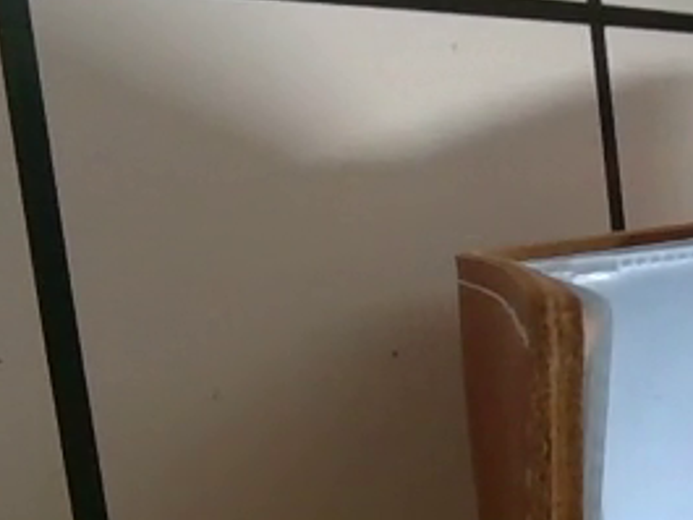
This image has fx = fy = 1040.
Prompt: What distance separates the surface at [576, 320] from the camera? A rough figure will do.
Response: 8 cm

Prompt: Roughly how much farther back than the surface at [275, 432] is the surface at [689, 126]? A rough figure will do.
Response: 6 cm

Prompt: Which is at less depth: the surface at [43, 155] or the surface at [445, 327]?
Response: The surface at [43, 155]

Prompt: i need the depth for the surface at [19, 354]
A rough figure will do.
Response: 12 cm

Prompt: In this picture, how far from the camera is the surface at [6, 150]? A rough figure will do.
Response: 12 cm

Prompt: Distance between the surface at [19, 354] and the surface at [275, 432] please
A rough figure will do.
Response: 3 cm

